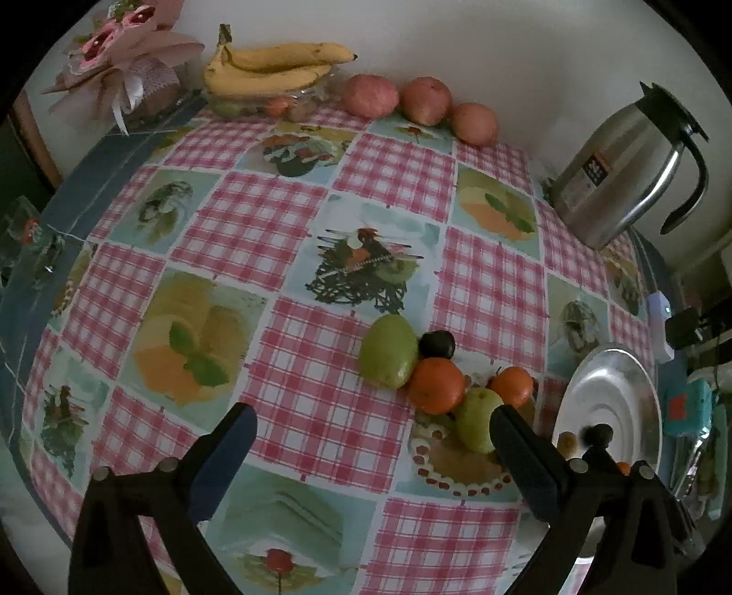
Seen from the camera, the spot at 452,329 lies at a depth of 9in.
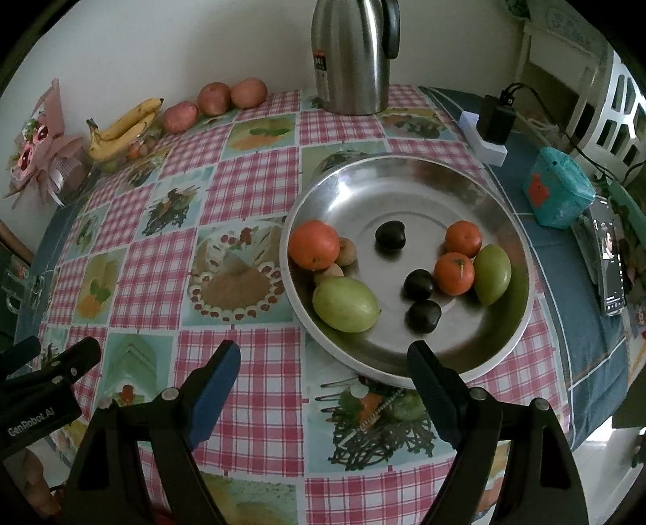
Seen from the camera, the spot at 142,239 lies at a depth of 11in.
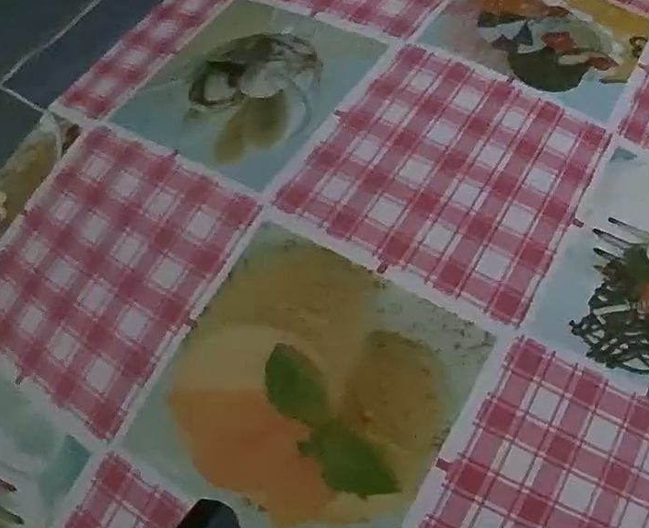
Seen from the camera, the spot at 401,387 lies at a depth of 8in.
